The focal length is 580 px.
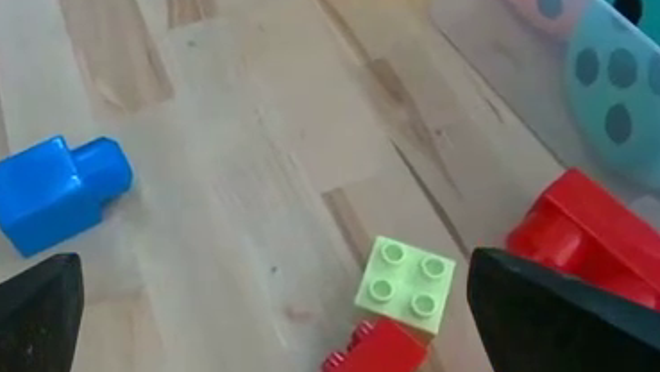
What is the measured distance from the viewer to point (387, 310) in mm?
222

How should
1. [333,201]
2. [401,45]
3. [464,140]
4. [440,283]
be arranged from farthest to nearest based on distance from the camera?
[401,45]
[464,140]
[333,201]
[440,283]

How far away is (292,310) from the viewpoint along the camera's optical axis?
23.9 cm

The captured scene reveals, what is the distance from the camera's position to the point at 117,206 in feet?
0.838

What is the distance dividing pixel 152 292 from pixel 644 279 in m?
0.186

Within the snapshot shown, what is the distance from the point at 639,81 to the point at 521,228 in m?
0.069

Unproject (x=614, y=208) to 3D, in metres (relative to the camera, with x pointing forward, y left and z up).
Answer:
(0.240, -0.106, -0.008)

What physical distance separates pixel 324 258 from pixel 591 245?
0.333ft

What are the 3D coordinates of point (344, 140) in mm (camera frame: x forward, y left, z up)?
(286, -6, 22)

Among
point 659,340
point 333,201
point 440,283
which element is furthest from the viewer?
point 333,201

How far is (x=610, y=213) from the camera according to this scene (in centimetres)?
23.9

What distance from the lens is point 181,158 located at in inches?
10.72

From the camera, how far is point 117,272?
0.784ft

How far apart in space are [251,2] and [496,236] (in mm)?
184

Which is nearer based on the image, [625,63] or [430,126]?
[625,63]

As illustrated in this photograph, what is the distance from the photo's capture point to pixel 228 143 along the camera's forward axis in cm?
27.9

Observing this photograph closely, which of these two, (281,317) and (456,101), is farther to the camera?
(456,101)

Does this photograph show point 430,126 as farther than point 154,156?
Yes

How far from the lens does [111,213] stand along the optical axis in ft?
0.830

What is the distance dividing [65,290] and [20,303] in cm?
1.4

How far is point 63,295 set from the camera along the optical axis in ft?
0.293

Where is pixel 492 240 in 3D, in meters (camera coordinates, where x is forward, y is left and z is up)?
(0.265, -0.068, -0.023)

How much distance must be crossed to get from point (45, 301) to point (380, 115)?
230 mm
